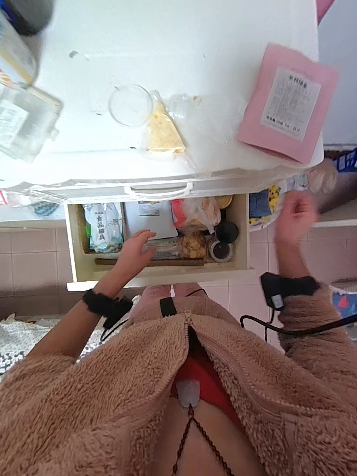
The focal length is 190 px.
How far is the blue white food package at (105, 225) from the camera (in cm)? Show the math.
Endpoints: (103, 203), (103, 253)
True span ≈ 15.7 cm
Span in the image = 253 − 203 = 50 px
Distance = focal length × true span ÷ span in the image = 190 × 15.7 ÷ 50 = 59.7 cm
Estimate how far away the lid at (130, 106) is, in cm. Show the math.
Endpoints: (107, 106), (153, 106)
True span ≈ 7.4 cm
Span in the image = 153 − 107 = 46 px
Distance = focal length × true span ÷ span in the image = 190 × 7.4 ÷ 46 = 30.6 cm
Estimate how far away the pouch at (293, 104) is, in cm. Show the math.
Endpoints: (301, 53), (268, 152)
True span ≈ 17.1 cm
Span in the image = √((301 − 268)² + (152 − 53)²) = 104 px
Distance = focal length × true span ÷ span in the image = 190 × 17.1 ÷ 104 = 31.2 cm
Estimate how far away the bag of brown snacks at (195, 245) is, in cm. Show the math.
Endpoints: (195, 231), (195, 259)
True span ≈ 10.1 cm
Span in the image = 259 − 231 = 28 px
Distance = focal length × true span ÷ span in the image = 190 × 10.1 ÷ 28 = 68.5 cm
